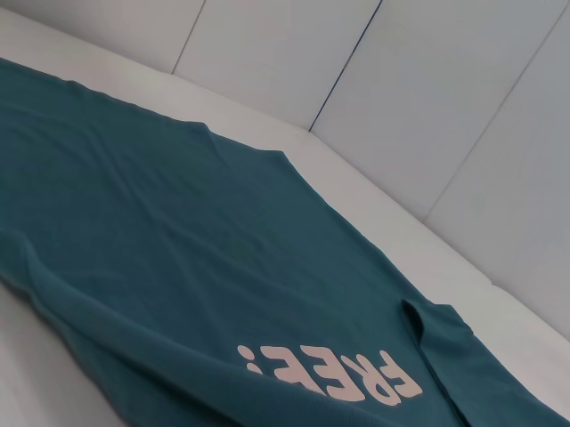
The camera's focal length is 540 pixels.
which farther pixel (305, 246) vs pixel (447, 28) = Pixel (447, 28)
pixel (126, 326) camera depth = 32.2 centimeters
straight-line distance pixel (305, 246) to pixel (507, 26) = 69.0 centimeters
